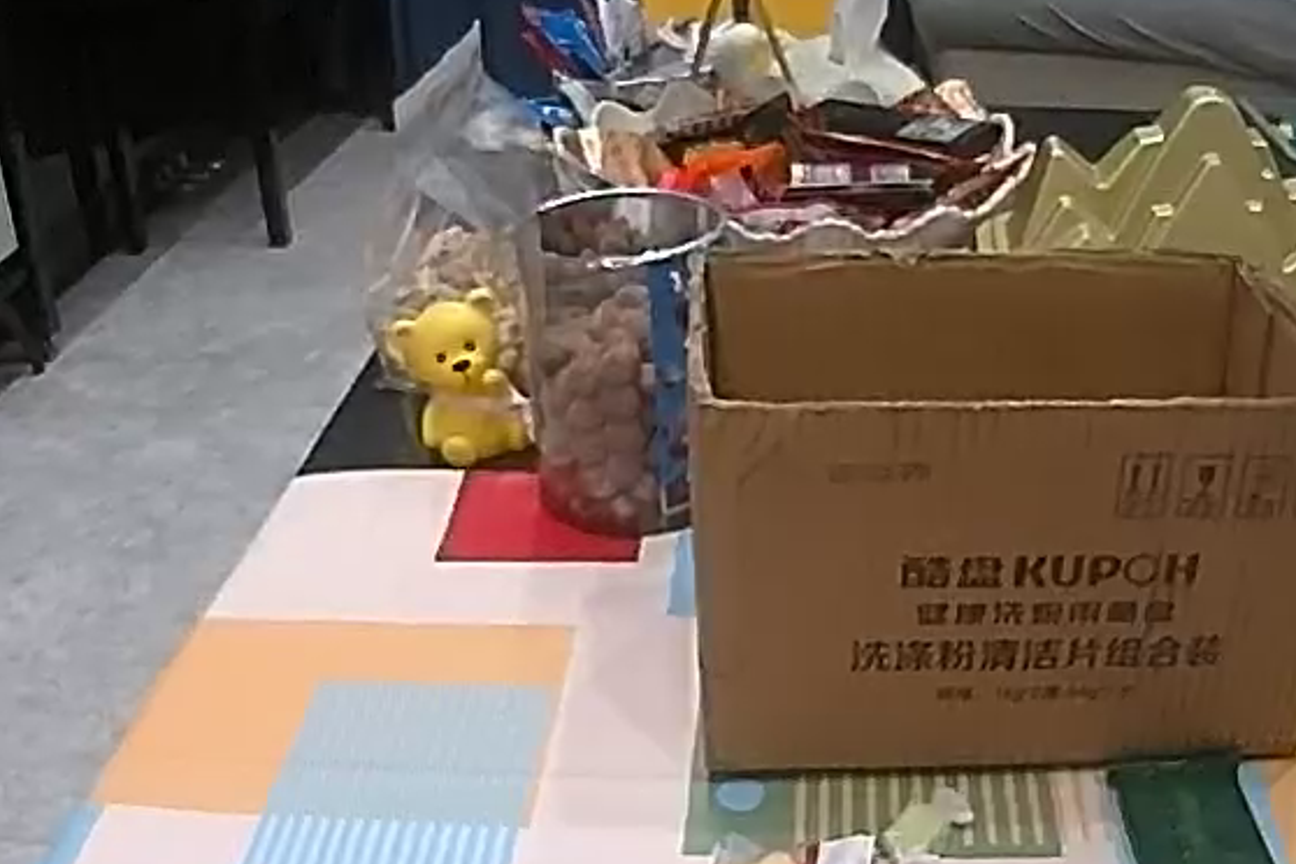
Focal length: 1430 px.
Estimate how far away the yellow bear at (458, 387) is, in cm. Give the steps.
Physical size ≈ 8.7 cm
Edge pixels: (430, 302), (483, 461)
Size in pixels = √((483 - 430)² + (461 - 302)²) = 168 px
Distance from the camera = focal length × physical size / size in pixels = 1430 × 8.7 / 168 = 74.1 cm
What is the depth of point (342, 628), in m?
0.624
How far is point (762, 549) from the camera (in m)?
0.464
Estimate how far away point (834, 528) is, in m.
0.458
